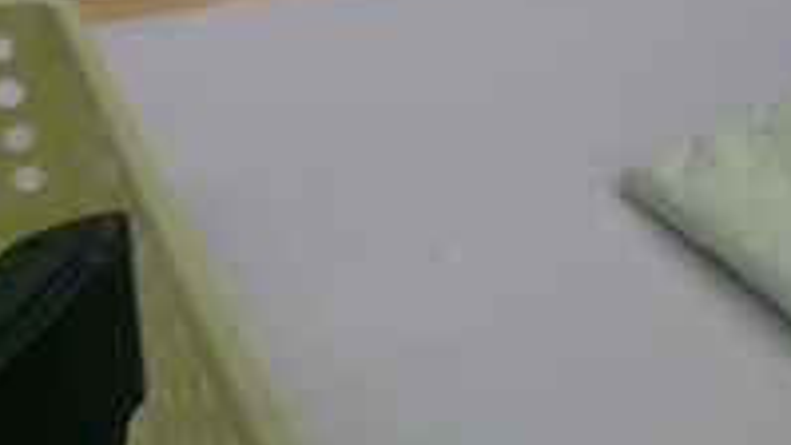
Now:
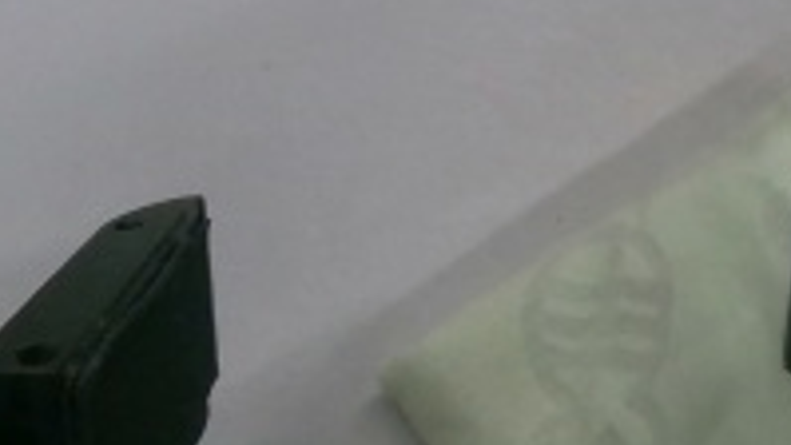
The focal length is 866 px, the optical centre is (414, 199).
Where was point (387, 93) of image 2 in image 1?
[707, 308]
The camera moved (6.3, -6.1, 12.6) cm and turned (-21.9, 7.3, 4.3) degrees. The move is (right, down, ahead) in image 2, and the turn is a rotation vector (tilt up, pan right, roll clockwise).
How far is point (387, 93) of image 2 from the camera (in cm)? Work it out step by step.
Match in image 1: (707, 308)
Lens distortion: small
With the camera's turn undone = (707, 308) rotated by (21.9, -7.3, -4.3) degrees = (589, -45)
Parallax in x = 589 − 387 = 202 px
Pixels from centre = 589 − 414 = 175 px
Depth = (focal length × move right − pixels from centre × move ahead) ÷ parallax = (866 × 6.3 − 175 × 12.6) ÷ 202 = (5455.8 − 2205) ÷ 202 = 3250.8 ÷ 202 = 16.1 cm
